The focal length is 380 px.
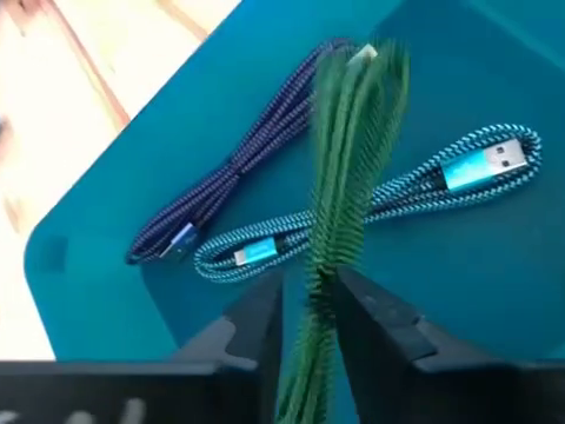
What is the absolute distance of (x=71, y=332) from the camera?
0.577 feet

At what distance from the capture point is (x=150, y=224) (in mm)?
219

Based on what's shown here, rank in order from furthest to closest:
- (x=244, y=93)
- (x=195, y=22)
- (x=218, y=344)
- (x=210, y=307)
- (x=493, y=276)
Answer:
(x=195, y=22) > (x=210, y=307) > (x=244, y=93) > (x=493, y=276) > (x=218, y=344)

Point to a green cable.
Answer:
(344, 153)

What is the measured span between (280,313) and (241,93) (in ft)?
0.467

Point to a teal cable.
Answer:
(433, 183)

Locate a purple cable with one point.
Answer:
(238, 171)

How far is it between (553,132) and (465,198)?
45mm

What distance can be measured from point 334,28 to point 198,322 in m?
0.173

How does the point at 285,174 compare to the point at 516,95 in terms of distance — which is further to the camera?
the point at 285,174

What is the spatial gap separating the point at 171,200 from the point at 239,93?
7.4cm

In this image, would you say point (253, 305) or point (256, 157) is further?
point (256, 157)

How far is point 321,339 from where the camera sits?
9.2cm

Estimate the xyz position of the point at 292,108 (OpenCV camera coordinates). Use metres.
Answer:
(0.005, -0.054, 0.200)

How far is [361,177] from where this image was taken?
0.116 m

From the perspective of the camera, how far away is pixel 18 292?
28.5cm

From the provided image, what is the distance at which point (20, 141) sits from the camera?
317 mm

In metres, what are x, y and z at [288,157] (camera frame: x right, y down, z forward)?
(0.003, -0.030, 0.210)

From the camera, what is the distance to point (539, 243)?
15.8 cm

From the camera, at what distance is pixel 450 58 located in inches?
7.33
